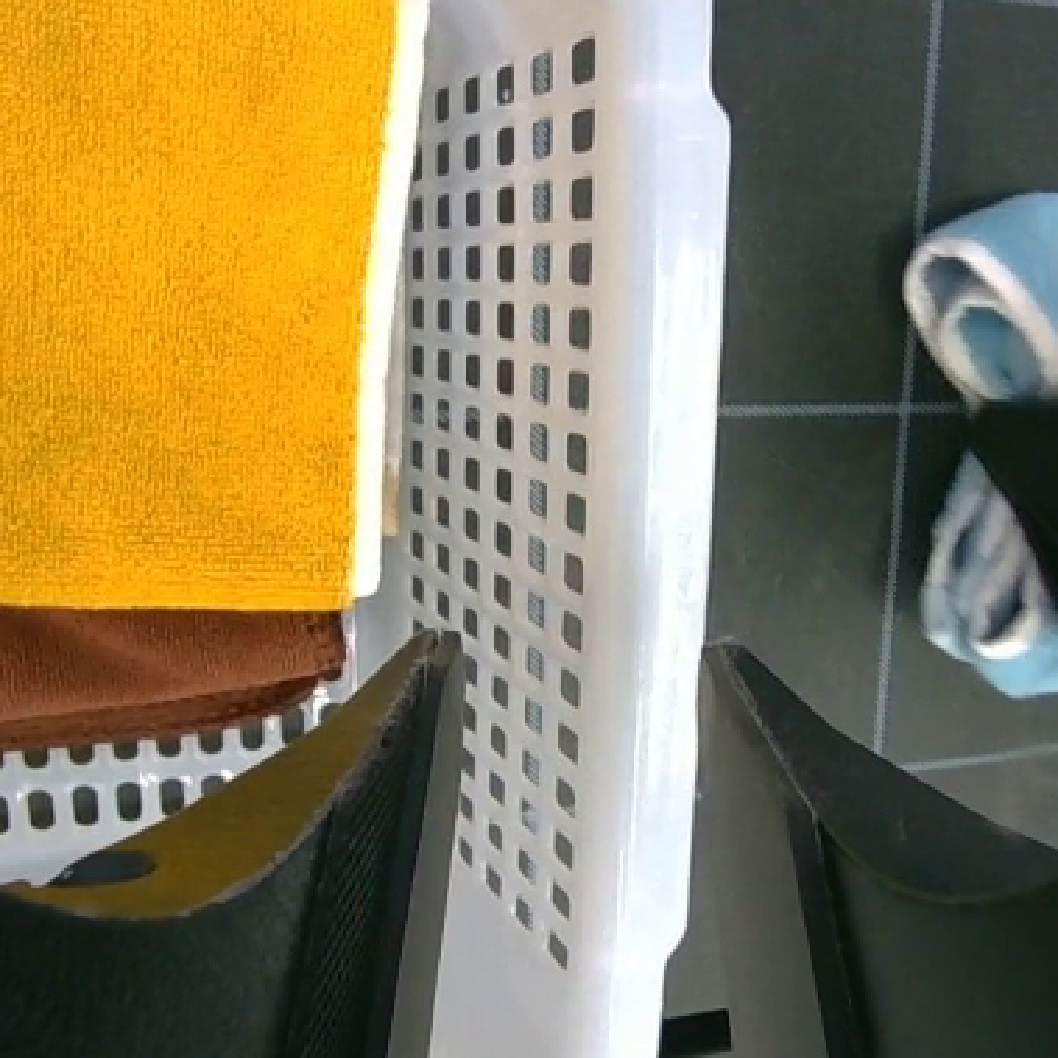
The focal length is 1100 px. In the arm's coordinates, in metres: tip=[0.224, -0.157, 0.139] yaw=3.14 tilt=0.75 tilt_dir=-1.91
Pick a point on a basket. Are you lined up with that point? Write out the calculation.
Basket: pixel (565, 216)
Going straight down, the gripper lands at: (483, 570)
Error right in the picture ≈ 0.009 m
Error up in the picture ≈ 0.063 m
Picture right, in the arm's axes = (cos(yaw), sin(yaw)) = (cos(3.14), sin(3.14)) = (-1.000, 0.002)
Picture up, in the arm's axes = (-sin(yaw), cos(yaw)) = (-0.002, -1.000)
Move = error right × picture right + error up × picture up = 0.009 × (-1.000, 0.002) + 0.063 × (-0.002, -1.000) = (-0.009, -0.063) m
Goal = tip + move = (0.224, -0.157) + (-0.009, -0.063) = (0.215, -0.220) m
Length of the move = √((-0.009)² + (-0.063)²) = 0.064 m
Lined up (within 0.02 m)? 0.064 ≥ 0.02, so no
